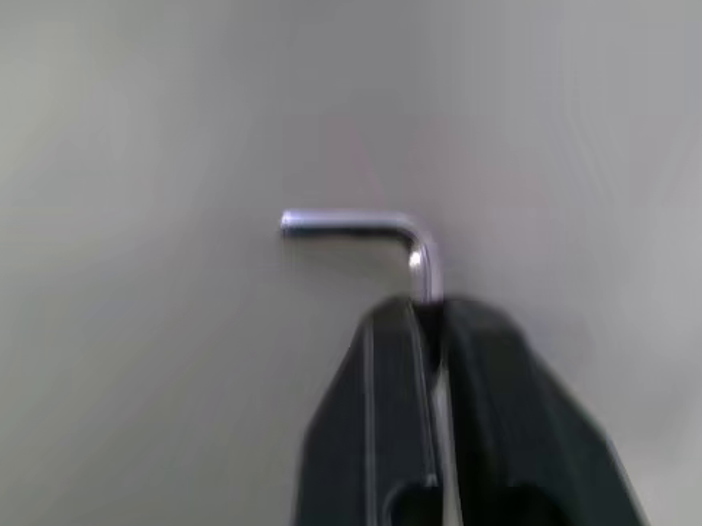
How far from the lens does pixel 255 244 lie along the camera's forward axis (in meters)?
0.101

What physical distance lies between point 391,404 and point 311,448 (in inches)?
0.42

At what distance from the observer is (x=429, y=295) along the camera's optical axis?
0.099 metres

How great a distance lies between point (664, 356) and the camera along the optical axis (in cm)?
10.2

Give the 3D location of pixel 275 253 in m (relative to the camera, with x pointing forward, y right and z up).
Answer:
(0.100, -0.013, 0.002)

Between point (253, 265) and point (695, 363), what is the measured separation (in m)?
0.080

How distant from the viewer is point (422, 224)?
102mm

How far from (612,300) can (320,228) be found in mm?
54

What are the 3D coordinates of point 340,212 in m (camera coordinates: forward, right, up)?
(0.100, -0.002, 0.009)

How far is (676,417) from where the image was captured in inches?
3.93

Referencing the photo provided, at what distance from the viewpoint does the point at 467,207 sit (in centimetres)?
10.4

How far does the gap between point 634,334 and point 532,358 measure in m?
0.039

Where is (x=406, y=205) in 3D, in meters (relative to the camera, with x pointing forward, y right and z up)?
(0.102, 0.010, 0.010)

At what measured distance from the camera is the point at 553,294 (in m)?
0.103

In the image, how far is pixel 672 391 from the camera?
0.101 m

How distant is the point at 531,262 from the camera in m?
0.104
